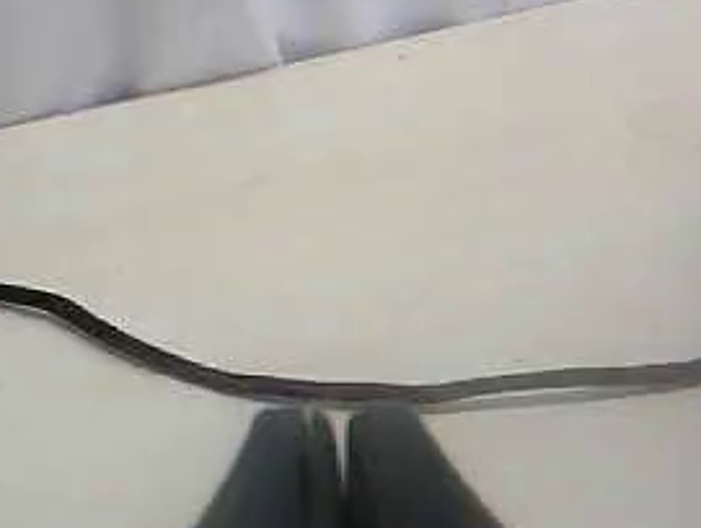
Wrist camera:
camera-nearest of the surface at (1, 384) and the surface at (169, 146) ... The surface at (1, 384)
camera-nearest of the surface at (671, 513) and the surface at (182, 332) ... The surface at (671, 513)
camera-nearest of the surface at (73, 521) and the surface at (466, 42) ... The surface at (73, 521)
